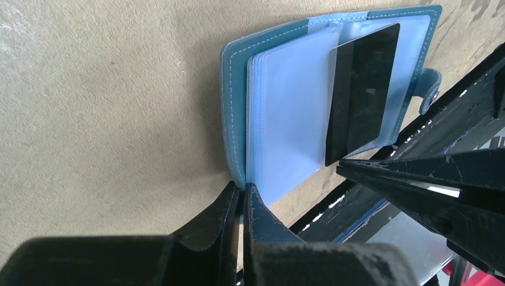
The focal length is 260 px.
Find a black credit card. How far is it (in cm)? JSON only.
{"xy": [365, 55], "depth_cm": 14.2}
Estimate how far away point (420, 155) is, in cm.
26.1
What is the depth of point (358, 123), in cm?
17.1
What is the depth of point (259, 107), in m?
0.115
